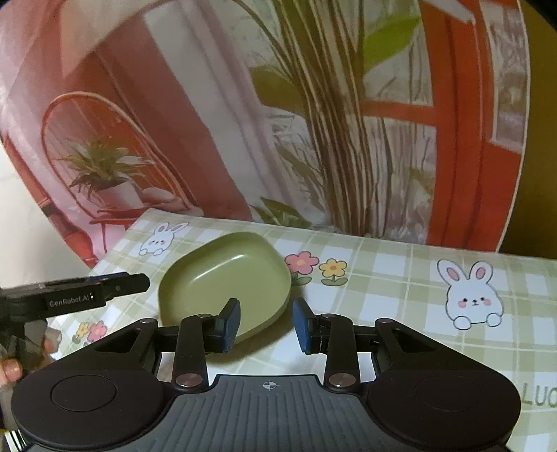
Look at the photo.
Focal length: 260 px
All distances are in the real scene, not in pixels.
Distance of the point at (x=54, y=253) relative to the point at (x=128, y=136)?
I get 85.6 centimeters.
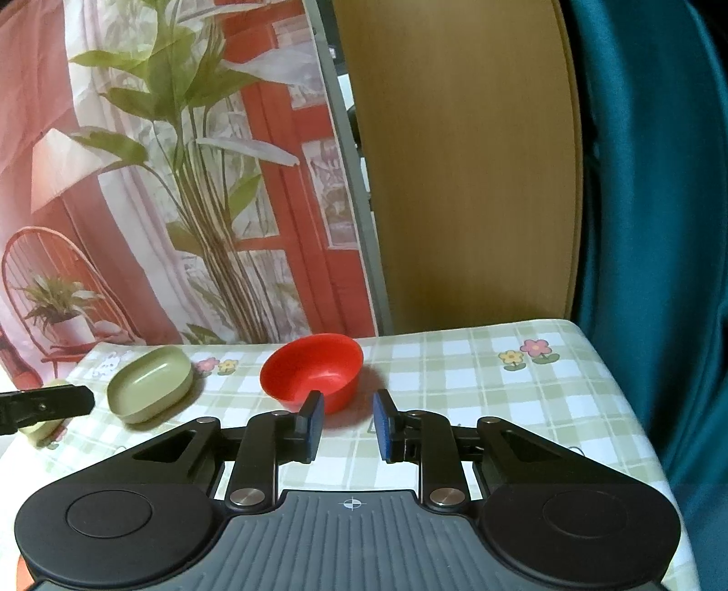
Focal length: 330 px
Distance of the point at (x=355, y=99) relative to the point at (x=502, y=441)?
I get 43.8 centimeters.
